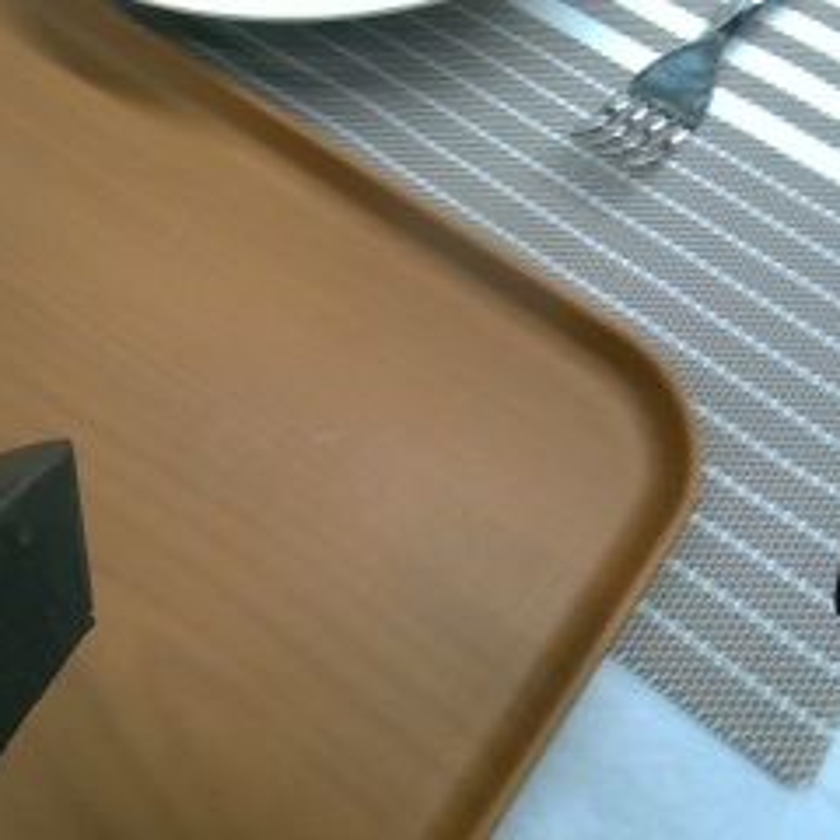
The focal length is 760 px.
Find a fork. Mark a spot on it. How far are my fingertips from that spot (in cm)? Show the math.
Where the fingertips would meet: at (451, 463), depth ≈ 11.2 cm
Fork: at (645, 120), depth ≈ 22.1 cm
Ahead = object depth - fingertip depth = 22.1 - 11.2 = 10.9 cm
Right of the fingertips ≈ 6.5 cm
Down from the fingertips ≈ -9.3 cm
Straight-line distance = √(ahead² + right² + down²) = √(10.9² + 6.5² + (-9.3)²) = 15.7 cm
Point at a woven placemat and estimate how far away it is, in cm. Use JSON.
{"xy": [820, 257], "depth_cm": 20.5}
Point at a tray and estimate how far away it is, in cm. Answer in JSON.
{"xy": [8, 243], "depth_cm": 19.5}
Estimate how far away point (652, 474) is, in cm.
17.4
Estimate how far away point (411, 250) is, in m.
0.196
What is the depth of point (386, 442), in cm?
17.7
